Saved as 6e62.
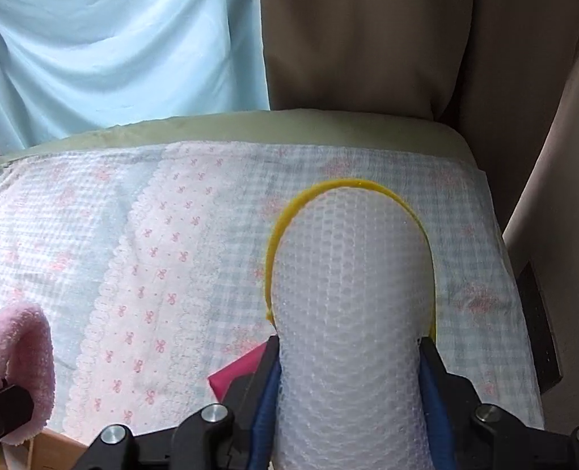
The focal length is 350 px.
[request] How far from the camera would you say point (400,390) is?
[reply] Roughly 0.082 meters from the viewpoint.
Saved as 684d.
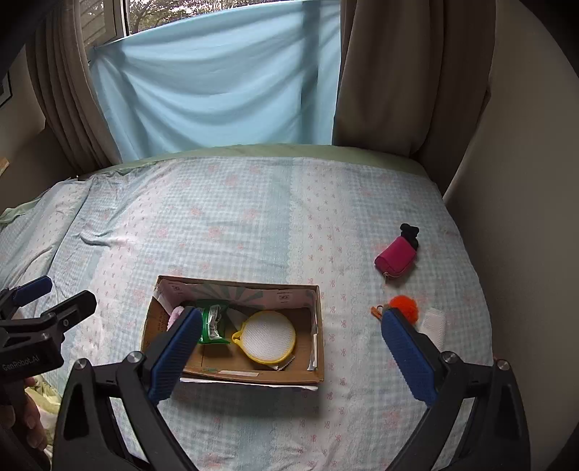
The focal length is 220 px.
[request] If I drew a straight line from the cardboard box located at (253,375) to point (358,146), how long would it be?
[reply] I get 0.871 meters.
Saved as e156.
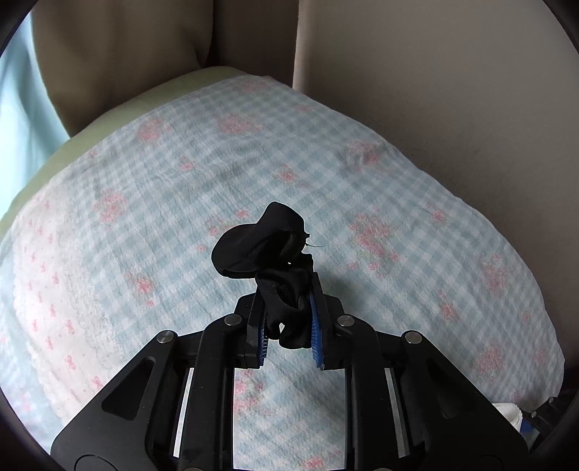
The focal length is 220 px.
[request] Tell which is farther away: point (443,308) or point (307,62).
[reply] Point (307,62) is deeper.
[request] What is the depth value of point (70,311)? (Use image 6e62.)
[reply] Somewhere near 0.412 meters.
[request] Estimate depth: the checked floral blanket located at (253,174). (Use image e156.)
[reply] I'd say 0.211 meters.
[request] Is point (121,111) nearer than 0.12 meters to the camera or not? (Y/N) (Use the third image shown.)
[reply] N
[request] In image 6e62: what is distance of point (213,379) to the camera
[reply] Approximately 0.296 meters.
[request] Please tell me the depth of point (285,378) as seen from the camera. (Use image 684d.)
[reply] It's about 0.309 meters away.
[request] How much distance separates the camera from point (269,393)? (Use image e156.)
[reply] Estimated at 0.121 meters.
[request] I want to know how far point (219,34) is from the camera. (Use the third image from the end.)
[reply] 0.762 meters.
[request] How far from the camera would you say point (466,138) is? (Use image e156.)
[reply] 0.285 meters or so.
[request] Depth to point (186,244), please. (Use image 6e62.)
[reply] Close to 0.456 meters.
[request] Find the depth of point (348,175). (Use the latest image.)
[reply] I'd say 0.219 meters.
